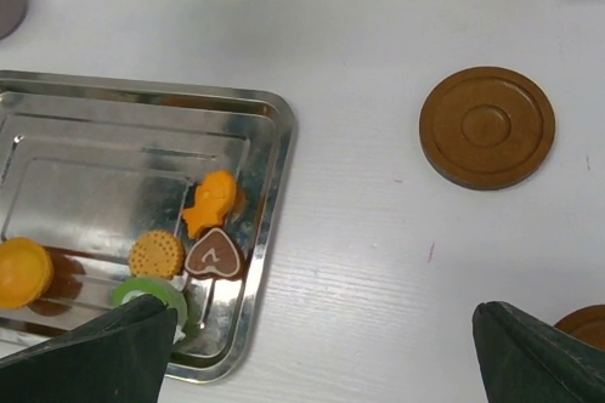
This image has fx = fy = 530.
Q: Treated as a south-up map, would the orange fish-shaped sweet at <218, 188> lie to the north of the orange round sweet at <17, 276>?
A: No
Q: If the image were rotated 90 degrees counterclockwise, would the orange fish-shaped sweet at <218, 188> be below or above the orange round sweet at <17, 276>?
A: Above
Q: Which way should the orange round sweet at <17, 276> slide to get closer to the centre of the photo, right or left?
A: Right
